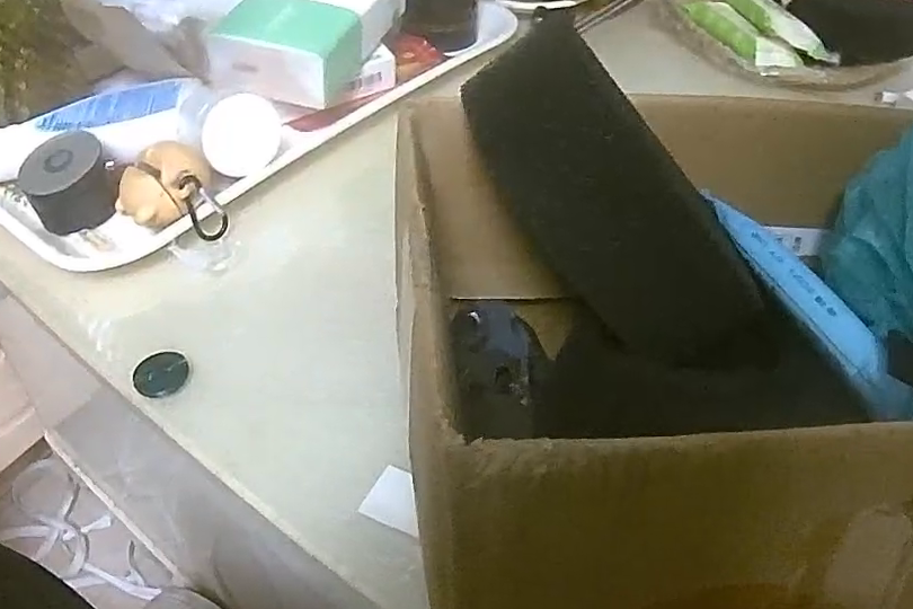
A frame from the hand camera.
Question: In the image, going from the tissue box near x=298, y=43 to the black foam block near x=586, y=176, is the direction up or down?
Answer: down

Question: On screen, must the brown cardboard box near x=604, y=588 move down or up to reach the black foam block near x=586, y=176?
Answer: up

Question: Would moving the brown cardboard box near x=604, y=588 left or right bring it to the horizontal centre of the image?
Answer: left

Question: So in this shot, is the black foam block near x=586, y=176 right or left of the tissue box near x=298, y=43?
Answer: right

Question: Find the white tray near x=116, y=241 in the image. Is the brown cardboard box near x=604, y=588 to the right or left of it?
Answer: right

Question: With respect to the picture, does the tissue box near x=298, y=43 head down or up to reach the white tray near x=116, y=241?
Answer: down

